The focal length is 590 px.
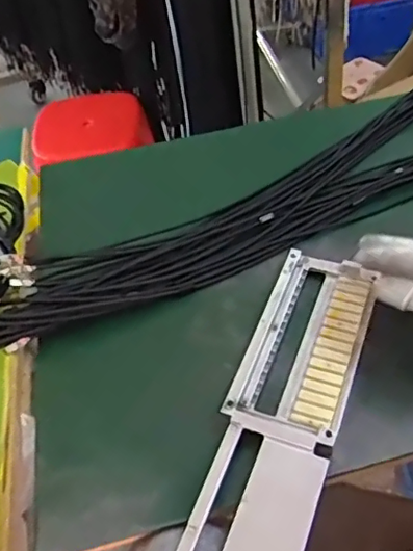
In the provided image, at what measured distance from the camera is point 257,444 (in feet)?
1.66

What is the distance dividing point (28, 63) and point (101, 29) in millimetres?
685

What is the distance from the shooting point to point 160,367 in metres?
0.65

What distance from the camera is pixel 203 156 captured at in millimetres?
768

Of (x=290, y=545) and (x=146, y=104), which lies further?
(x=146, y=104)

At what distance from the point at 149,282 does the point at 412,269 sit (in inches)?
10.48

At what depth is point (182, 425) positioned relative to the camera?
0.65 meters

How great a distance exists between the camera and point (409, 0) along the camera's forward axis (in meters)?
2.10

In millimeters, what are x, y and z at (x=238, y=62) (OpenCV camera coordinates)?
(59, -392, 1062)

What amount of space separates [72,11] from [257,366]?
4.091 ft

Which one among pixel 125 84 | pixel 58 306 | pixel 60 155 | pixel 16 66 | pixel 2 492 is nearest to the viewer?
pixel 2 492

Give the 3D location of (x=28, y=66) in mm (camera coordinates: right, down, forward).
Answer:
(-539, -638, 1794)

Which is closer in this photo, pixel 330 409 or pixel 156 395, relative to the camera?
pixel 330 409

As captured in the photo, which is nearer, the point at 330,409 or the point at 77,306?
the point at 330,409

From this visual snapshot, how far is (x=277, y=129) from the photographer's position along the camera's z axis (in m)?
0.78

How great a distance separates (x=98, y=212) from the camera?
2.753 feet

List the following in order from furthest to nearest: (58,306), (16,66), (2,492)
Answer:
1. (16,66)
2. (58,306)
3. (2,492)

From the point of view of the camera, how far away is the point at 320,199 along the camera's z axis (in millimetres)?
694

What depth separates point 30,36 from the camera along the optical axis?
1751 mm

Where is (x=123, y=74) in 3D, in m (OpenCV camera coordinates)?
(-0.226, -0.548, 1.591)

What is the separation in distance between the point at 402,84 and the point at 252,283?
125.5 centimetres

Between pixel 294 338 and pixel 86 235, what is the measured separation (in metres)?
0.39

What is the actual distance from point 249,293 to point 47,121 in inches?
39.79
